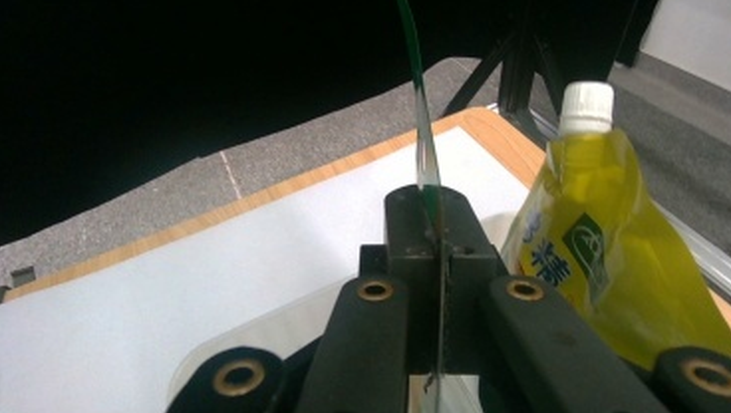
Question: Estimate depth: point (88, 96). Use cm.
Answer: Point (88, 96) sits about 102.5 cm away.

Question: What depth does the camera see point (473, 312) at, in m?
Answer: It's about 0.078 m away.

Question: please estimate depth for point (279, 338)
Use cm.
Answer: That's 25.8 cm.

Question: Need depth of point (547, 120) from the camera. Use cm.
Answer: The camera is 147.5 cm from point (547, 120).

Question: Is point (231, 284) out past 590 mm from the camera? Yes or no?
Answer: No

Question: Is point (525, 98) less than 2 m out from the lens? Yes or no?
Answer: Yes

